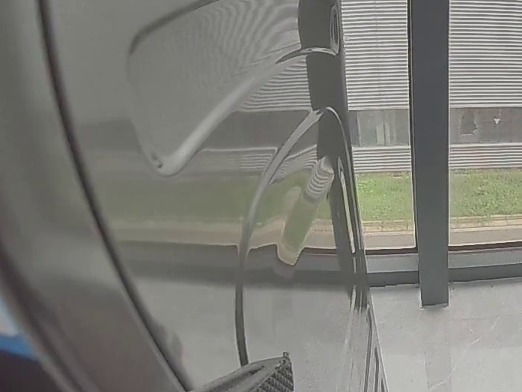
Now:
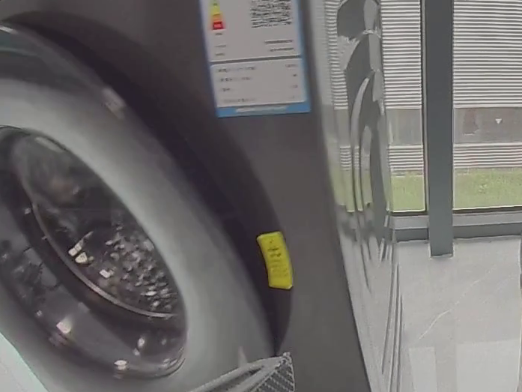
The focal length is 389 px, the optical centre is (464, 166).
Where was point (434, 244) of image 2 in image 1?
[426, 291]
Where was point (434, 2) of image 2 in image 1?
[422, 1]
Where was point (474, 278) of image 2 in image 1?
[473, 337]
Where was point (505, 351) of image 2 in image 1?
out of view
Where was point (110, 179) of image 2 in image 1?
out of view
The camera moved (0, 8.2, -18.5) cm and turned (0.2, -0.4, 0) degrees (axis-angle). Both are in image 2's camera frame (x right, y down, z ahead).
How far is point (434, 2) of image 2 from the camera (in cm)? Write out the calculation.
Match in image 1: (422, 1)
Lens distortion: too large to triangulate
Depth ≈ 80.4 cm
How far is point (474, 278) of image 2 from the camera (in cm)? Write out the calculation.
Match in image 1: (473, 337)
Lens distortion: too large to triangulate
Depth ≈ 98.8 cm
